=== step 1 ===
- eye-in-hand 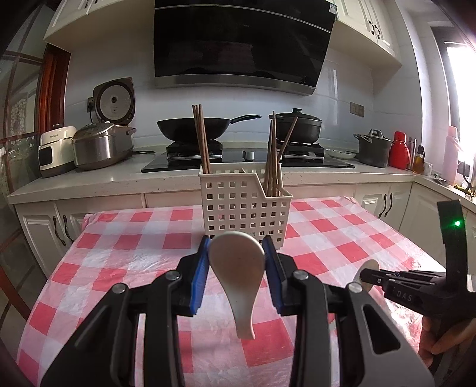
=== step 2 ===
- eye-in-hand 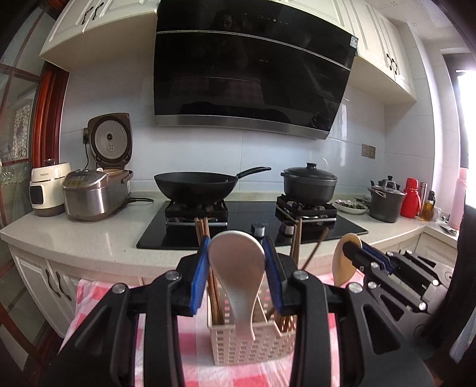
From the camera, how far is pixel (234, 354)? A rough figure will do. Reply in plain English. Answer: Its depth is about 8 inches.
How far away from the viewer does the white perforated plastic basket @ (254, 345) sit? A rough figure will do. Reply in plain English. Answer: It's 8 inches away.
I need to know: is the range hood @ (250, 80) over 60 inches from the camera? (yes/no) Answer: no
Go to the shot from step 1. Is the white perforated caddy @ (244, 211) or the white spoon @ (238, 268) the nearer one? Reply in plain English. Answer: The white spoon, by the look of it.
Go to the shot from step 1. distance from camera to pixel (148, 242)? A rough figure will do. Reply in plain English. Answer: Depth: 13 inches.
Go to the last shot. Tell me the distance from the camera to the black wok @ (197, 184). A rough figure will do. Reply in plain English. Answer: I'd say 21 inches.
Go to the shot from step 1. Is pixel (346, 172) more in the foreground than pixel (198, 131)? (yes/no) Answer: no
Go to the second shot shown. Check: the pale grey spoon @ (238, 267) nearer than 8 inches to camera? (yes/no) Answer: yes
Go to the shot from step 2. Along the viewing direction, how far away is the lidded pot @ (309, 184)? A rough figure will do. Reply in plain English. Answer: The lidded pot @ (309, 184) sits about 25 inches away.
